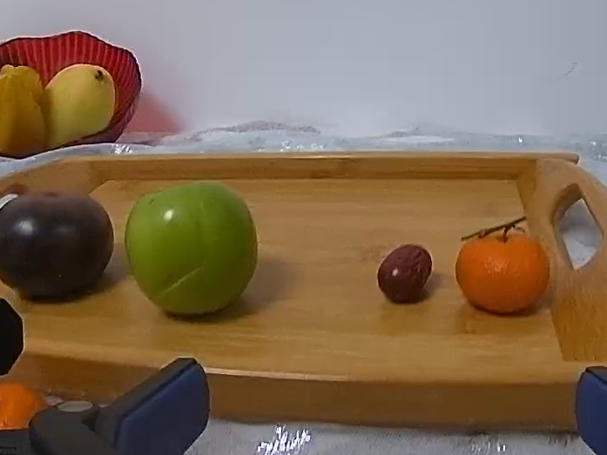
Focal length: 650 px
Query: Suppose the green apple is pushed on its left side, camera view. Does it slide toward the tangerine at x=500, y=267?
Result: yes
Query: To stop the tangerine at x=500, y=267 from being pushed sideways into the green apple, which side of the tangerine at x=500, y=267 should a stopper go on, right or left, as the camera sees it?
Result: left
